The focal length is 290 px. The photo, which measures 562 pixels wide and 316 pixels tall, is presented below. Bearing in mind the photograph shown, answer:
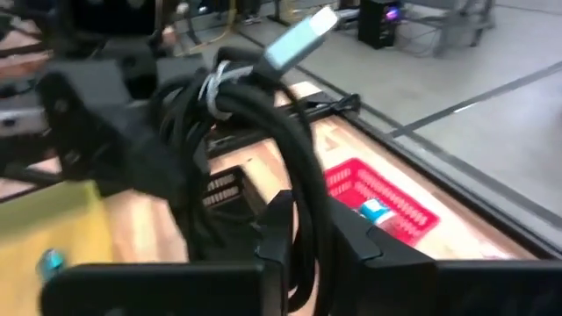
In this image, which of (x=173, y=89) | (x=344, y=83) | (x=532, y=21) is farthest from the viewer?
(x=532, y=21)

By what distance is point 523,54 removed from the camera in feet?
9.31

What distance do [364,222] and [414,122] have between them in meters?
2.22

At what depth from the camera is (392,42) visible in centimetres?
326.6

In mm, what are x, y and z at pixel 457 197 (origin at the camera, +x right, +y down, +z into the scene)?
(272, 62, 433)

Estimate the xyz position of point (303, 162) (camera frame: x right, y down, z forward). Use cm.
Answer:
(0.7, 0.2, 8.1)

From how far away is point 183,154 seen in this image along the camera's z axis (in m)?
0.11

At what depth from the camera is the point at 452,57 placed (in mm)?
2916

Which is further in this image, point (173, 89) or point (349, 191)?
point (349, 191)

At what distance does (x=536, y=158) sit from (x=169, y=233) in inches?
83.46

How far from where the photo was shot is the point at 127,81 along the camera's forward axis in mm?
146

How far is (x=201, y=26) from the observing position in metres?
4.09

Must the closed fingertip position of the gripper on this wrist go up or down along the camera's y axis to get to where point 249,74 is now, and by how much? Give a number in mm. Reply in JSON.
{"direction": "up", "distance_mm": 48}

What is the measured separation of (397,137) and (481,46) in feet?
7.00

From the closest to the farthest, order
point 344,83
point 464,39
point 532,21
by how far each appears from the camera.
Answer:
point 344,83 → point 464,39 → point 532,21

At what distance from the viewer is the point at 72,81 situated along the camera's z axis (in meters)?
0.11

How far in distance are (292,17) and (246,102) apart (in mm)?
4754

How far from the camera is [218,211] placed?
0.45 m

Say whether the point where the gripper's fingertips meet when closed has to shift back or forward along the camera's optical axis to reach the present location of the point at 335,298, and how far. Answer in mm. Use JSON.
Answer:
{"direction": "back", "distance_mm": 32}

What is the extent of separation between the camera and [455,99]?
2.27m

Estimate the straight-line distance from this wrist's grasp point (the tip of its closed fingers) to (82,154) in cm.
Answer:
10.0

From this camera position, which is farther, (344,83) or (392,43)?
(392,43)

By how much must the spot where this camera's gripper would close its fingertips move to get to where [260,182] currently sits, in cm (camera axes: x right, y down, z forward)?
(-4.3, 2.6, 38.6)

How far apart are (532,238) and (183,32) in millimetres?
4265

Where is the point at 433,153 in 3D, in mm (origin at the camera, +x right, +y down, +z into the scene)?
(974, -19, 1797)

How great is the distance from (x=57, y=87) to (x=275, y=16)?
482.6 cm

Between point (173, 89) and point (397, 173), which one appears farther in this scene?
point (397, 173)
